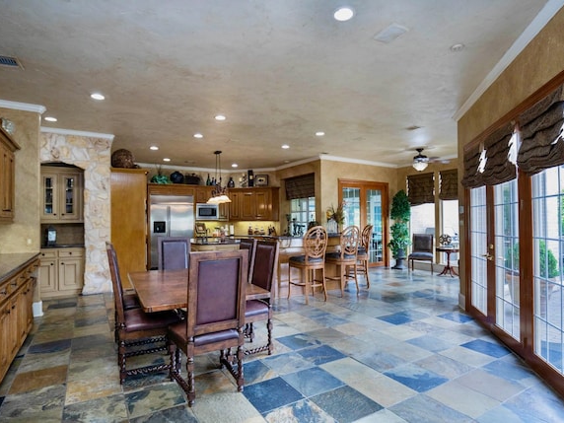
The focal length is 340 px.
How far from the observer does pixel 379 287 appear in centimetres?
637

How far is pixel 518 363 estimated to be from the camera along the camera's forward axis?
3.01 m

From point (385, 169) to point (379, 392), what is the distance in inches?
285

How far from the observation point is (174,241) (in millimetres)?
4226

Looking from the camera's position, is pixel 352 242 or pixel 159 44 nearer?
pixel 159 44

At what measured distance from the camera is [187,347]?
7.47 feet

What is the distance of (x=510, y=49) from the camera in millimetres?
2979

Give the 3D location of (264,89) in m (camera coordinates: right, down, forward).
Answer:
(-0.20, -1.38, 3.85)

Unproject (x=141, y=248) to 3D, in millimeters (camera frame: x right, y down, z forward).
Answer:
(-2554, 681, 6153)

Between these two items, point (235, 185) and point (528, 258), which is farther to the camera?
point (235, 185)

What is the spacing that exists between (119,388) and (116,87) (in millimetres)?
3015

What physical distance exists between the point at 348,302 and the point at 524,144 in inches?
131

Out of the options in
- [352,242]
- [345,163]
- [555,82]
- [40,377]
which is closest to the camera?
[555,82]

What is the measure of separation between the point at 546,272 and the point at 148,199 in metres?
7.56

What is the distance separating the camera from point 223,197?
20.6 ft

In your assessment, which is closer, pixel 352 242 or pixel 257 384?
pixel 257 384

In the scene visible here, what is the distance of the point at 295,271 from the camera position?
581cm

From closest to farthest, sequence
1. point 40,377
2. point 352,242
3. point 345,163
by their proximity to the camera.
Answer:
point 40,377 → point 352,242 → point 345,163

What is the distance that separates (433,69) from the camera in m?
3.42

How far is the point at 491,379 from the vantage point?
8.93 ft

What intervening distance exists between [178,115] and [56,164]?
2821 mm

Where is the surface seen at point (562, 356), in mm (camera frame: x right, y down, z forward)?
(2069, 1069, 2526)

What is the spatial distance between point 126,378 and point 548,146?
11.7ft
